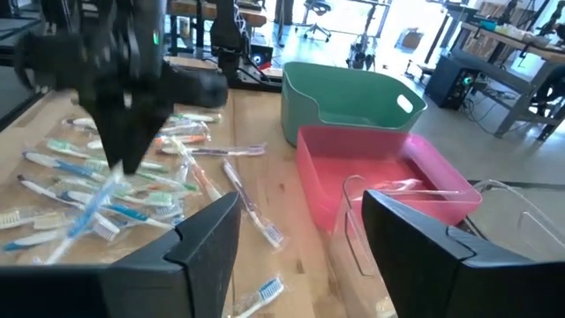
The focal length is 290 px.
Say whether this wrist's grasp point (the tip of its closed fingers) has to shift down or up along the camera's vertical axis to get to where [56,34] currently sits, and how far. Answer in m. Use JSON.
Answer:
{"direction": "up", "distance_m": 0.108}

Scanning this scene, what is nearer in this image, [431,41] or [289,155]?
[289,155]

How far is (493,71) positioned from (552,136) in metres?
1.021

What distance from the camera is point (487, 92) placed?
121.83 inches

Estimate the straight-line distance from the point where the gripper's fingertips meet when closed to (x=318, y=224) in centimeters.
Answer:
31.4

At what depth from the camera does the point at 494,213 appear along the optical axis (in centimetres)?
189.1

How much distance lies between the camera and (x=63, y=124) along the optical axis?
49.7cm

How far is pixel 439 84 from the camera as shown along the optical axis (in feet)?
10.837

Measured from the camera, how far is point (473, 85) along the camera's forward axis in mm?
3165

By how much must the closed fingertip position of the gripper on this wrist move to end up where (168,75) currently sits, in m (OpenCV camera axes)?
(-0.109, -0.089, 0.140)

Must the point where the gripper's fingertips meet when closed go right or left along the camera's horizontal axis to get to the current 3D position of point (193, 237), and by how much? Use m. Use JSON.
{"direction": "left", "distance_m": 0.031}

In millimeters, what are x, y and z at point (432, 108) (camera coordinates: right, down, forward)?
(1709, -550, 3249)

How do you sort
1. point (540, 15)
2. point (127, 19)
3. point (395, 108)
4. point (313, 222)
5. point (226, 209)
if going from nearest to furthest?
point (226, 209) < point (127, 19) < point (313, 222) < point (395, 108) < point (540, 15)

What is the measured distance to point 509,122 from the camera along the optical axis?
2.823 metres

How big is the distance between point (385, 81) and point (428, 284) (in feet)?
2.130

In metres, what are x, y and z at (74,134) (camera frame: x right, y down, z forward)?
(-0.344, -0.037, 0.476)

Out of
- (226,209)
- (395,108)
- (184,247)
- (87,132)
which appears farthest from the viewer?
(395,108)

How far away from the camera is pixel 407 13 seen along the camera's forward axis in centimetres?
397.6

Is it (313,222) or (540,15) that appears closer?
(313,222)

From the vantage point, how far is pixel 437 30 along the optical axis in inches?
155.34

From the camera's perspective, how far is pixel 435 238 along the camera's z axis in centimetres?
7.0

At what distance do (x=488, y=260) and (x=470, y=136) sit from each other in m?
3.291

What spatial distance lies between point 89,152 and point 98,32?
0.951 feet

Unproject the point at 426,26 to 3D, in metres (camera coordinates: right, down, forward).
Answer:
(2.069, -1.844, 4.064)

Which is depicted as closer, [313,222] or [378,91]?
[313,222]

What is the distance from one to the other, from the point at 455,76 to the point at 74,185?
356.6cm

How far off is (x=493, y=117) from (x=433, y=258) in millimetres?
3704
